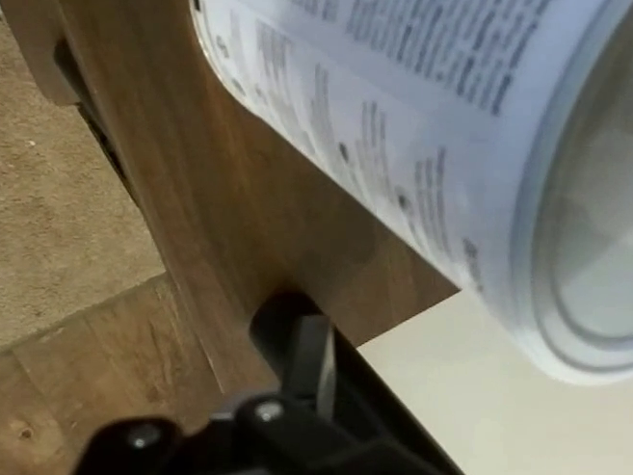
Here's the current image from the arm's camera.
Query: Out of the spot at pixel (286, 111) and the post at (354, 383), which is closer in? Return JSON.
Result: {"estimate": "spot at pixel (286, 111)"}
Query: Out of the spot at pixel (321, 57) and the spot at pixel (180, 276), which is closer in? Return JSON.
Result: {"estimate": "spot at pixel (321, 57)"}
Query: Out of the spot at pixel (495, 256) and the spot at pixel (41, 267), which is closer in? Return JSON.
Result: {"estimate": "spot at pixel (495, 256)"}
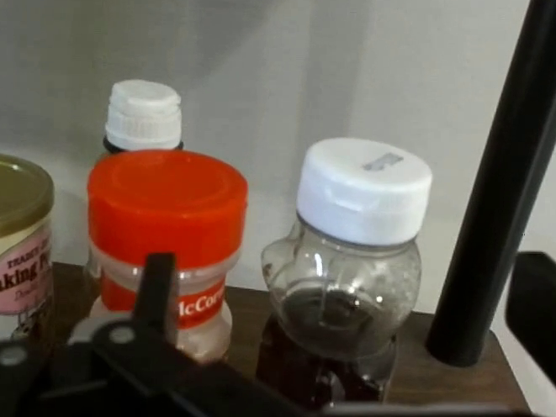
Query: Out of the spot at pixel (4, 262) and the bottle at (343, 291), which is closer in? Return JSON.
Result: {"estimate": "bottle at (343, 291)"}
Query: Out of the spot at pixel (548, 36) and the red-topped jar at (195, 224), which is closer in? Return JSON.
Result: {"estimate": "red-topped jar at (195, 224)"}
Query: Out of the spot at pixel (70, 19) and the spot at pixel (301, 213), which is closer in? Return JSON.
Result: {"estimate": "spot at pixel (301, 213)"}
